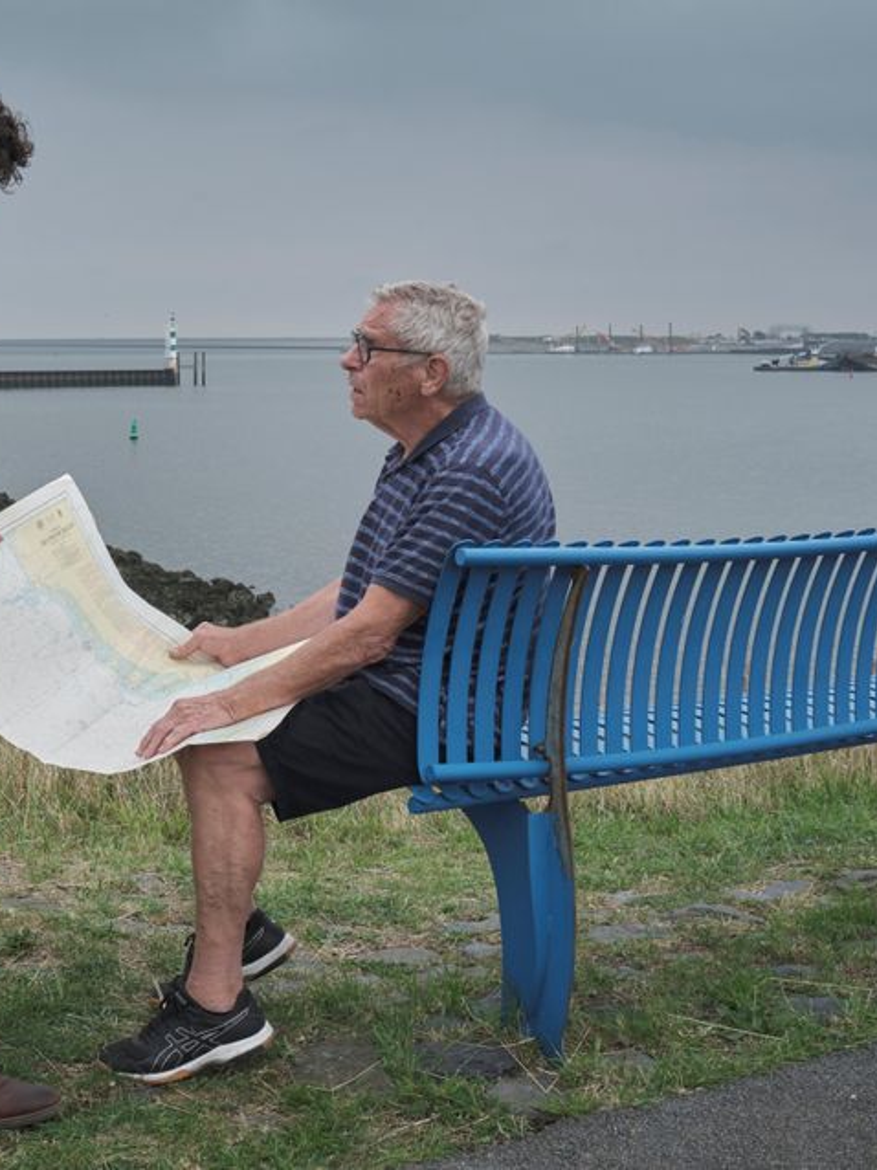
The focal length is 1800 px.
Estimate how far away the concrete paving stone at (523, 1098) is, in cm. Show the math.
Edges: (490, 1096), (548, 1096)
Real size ≈ 12.0 cm
Apparent size = 548 − 490 = 58 px
Distance = focal length × real size ÷ apparent size = 1800 × 12.0 ÷ 58 = 372.4 cm
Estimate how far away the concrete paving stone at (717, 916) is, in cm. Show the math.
Edges: (671, 912), (763, 919)
Real size ≈ 26.1 cm
Apparent size = √((763 − 671)² + (919 − 912)²) = 92 px
Distance = focal length × real size ÷ apparent size = 1800 × 26.1 ÷ 92 = 510.7 cm
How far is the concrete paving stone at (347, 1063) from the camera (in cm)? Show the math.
Edges: (293, 1067), (383, 1067)
Real size ≈ 19.9 cm
Apparent size = 383 − 293 = 90 px
Distance = focal length × real size ÷ apparent size = 1800 × 19.9 ÷ 90 = 398.0 cm
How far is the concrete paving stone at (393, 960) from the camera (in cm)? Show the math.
Edges: (356, 957), (439, 962)
Real size ≈ 22.2 cm
Apparent size = √((439 − 356)² + (962 − 957)²) = 83 px
Distance = focal length × real size ÷ apparent size = 1800 × 22.2 ÷ 83 = 481.4 cm
